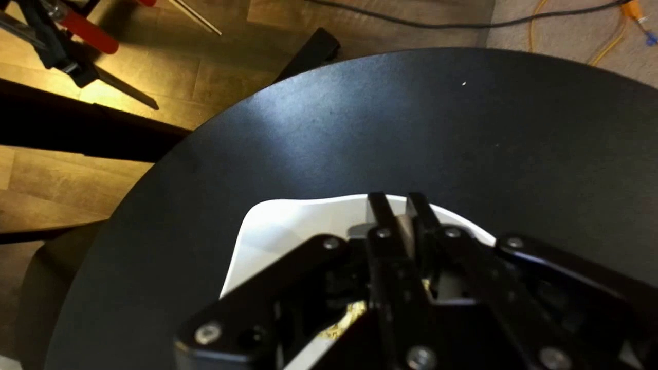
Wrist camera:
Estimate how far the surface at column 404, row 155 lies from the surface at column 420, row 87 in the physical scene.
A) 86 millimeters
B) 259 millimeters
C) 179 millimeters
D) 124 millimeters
A)
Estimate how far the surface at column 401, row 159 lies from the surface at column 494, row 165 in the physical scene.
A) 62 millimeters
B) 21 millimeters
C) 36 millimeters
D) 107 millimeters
D)
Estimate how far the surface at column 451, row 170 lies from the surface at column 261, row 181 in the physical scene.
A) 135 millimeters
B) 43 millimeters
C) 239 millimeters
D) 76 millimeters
C)
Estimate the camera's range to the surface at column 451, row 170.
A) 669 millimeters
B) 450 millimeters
B)
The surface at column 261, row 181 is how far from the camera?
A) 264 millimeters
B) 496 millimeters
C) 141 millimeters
B)
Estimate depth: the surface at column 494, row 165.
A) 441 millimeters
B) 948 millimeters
A)
